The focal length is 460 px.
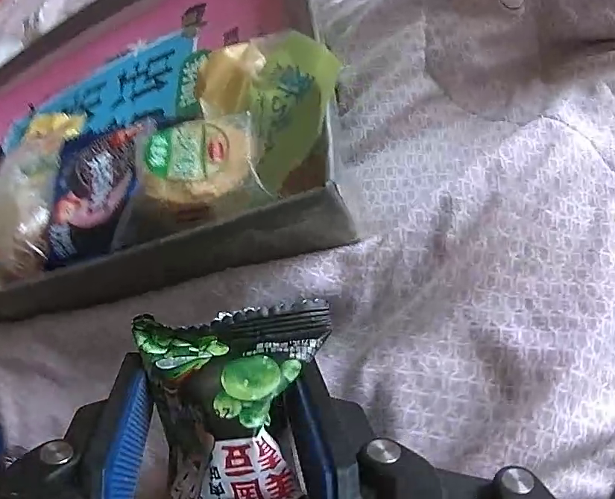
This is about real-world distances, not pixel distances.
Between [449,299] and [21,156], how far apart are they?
18.4 cm

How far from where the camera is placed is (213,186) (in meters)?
0.123

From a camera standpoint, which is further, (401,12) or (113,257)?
(401,12)

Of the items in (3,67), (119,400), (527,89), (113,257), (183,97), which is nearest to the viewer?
(119,400)

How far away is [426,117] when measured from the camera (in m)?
0.169

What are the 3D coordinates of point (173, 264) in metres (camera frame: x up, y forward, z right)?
(-0.005, 0.138, -0.041)

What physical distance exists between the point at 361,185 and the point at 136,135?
88 millimetres

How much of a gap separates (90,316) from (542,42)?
0.704 ft

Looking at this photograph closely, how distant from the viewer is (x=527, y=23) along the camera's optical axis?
0.157 m

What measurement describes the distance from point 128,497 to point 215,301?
7.3 centimetres

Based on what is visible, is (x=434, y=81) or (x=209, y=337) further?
(x=434, y=81)

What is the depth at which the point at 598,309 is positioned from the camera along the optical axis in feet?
0.338

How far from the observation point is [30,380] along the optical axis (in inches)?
6.46

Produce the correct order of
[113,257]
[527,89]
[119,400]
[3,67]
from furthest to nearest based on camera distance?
[3,67] → [527,89] → [113,257] → [119,400]

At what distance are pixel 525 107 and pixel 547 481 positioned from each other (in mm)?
129

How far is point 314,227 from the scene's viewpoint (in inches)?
4.98

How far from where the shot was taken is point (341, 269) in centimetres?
12.9

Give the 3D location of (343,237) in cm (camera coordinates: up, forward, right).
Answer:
(0.3, 13.3, 1.0)

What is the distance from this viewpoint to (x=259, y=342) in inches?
4.23

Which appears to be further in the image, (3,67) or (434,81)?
(3,67)

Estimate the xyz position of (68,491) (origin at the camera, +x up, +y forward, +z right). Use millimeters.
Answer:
(-42, 63, -39)

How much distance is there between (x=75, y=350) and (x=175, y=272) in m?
0.060

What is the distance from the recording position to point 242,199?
124 millimetres
